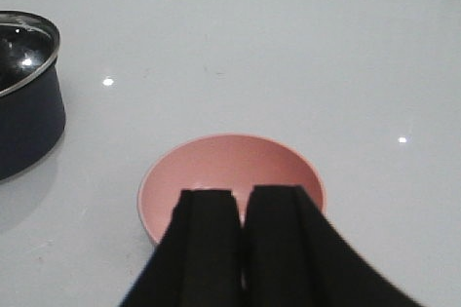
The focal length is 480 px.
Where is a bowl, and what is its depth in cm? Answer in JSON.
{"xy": [232, 162], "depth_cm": 41.0}
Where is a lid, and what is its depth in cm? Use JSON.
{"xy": [12, 50], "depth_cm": 45.1}
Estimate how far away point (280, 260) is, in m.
0.08
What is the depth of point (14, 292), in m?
0.34
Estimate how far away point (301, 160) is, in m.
0.38
